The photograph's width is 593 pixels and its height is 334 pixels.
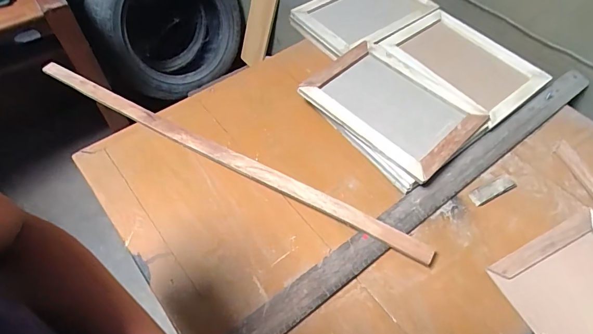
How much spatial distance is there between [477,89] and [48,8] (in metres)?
1.114

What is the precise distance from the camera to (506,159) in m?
0.698

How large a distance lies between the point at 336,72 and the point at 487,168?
336mm

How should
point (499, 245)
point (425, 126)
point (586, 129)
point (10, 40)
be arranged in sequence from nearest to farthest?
point (499, 245), point (425, 126), point (586, 129), point (10, 40)

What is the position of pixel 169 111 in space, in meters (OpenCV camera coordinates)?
(-0.257, -0.114, 0.770)

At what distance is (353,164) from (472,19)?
0.606 m

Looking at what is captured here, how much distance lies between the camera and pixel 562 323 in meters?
0.543

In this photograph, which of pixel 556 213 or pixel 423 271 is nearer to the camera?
pixel 423 271

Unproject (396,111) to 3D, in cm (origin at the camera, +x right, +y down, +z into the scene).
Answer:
(18.6, -10.4, 70.7)

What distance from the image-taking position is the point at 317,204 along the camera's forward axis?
2.038 feet

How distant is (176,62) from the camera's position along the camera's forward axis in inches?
70.18

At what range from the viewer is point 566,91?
0.783 m

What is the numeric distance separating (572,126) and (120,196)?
0.855 m

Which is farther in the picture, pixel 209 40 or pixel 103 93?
pixel 209 40

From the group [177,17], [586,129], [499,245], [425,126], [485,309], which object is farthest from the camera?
[177,17]

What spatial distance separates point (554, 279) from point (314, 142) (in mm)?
448

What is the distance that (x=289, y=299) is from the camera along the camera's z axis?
0.541 meters

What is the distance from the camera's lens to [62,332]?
27.1 cm

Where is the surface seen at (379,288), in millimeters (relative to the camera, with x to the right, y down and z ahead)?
(125, 183, 570)

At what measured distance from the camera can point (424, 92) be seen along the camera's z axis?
722 mm

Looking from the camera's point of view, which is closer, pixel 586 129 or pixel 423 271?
pixel 423 271

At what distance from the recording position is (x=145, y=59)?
1.516 m

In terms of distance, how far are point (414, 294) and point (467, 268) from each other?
9.9cm
